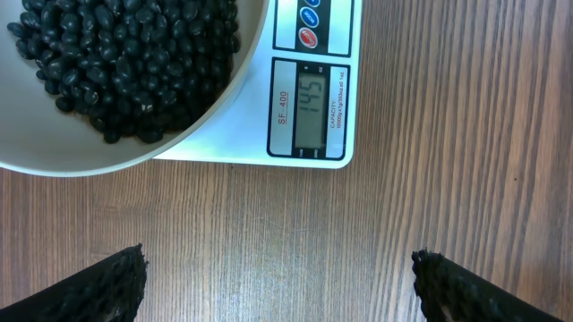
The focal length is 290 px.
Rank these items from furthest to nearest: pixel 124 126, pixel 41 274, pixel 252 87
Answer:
1. pixel 41 274
2. pixel 252 87
3. pixel 124 126

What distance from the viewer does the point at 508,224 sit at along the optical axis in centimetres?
22.8

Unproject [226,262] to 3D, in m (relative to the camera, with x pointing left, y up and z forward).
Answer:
(0.046, -0.077, 0.221)

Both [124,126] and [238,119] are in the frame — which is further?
[238,119]

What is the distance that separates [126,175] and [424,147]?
22.7cm

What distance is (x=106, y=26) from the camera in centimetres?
15.6

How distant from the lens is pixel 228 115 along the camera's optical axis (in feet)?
0.640

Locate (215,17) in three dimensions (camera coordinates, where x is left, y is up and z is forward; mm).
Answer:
(41, 84, 167)

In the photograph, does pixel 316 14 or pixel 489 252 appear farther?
pixel 489 252

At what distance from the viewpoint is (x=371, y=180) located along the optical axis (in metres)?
0.223

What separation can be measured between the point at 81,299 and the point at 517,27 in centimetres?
30.6

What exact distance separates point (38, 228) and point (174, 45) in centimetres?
17.9

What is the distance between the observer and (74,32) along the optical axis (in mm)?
158

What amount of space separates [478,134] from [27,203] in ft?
1.142

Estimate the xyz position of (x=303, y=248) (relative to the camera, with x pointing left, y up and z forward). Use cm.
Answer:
(-1.3, -6.6, 22.2)

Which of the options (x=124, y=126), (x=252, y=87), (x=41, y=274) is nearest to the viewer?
(x=124, y=126)

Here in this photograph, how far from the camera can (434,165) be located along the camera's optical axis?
0.224m

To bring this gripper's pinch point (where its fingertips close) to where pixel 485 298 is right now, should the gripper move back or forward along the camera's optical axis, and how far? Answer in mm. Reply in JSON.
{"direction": "back", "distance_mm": 29}

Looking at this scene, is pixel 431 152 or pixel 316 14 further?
pixel 431 152

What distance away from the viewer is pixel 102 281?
0.074 metres

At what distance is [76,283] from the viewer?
67mm

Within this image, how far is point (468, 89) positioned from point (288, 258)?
19.0 cm

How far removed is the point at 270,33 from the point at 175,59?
2.69 inches

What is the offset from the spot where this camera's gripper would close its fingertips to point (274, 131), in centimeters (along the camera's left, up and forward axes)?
(0.7, 5.4, 10.3)

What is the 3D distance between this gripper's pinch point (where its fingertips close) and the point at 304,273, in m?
0.139

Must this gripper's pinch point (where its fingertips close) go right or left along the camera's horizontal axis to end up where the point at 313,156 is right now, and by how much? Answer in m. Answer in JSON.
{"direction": "right", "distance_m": 0.020}

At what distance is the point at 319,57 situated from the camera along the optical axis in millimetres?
201
